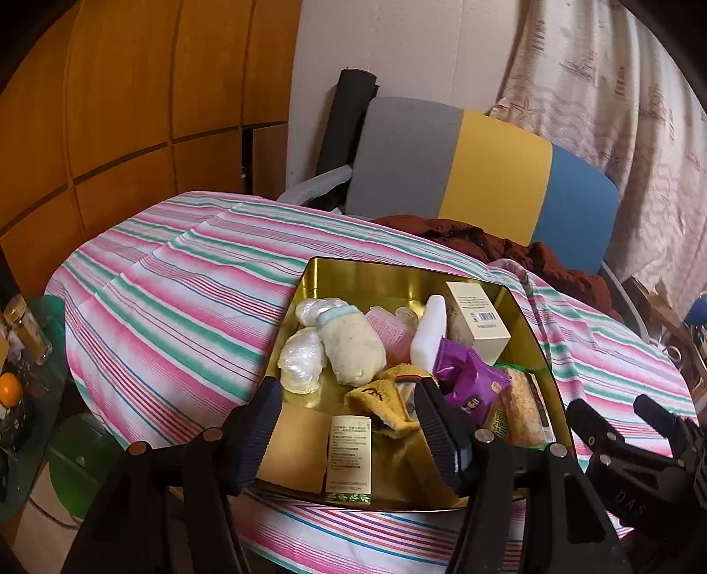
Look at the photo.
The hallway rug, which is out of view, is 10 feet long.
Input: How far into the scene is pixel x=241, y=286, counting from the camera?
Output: 35.5 centimetres
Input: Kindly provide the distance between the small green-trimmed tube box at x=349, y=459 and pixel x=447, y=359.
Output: 13.5 centimetres
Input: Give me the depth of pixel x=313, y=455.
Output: 16.6 centimetres
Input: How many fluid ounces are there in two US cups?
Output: There are 16 US fluid ounces in two US cups.
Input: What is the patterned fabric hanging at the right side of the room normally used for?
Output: Covering a window
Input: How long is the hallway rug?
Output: 10 feet
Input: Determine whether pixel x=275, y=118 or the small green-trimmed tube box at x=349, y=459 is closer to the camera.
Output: the small green-trimmed tube box at x=349, y=459
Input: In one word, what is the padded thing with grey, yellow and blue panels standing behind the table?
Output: Chair
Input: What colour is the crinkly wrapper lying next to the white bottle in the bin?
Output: The crinkly wrapper is purple.
